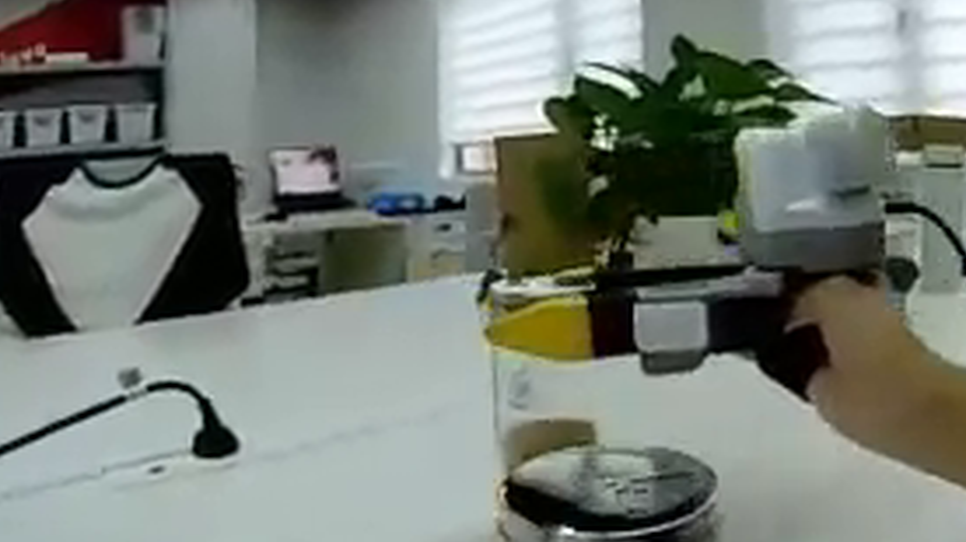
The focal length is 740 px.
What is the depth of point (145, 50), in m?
4.299
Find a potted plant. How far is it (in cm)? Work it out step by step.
Pixel: (656, 134)
Edges: (595, 235), (714, 54)
Apparent size = √((714 − 595)² + (235 − 54)²) = 217 px
True size ≈ 28.4 cm
Distance from the camera = focal length × true size / apparent size = 740 × 28.4 / 217 = 96.8 cm
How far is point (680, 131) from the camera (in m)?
0.932
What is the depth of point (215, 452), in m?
0.475
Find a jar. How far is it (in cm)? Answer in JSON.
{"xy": [607, 526], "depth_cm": 15.0}
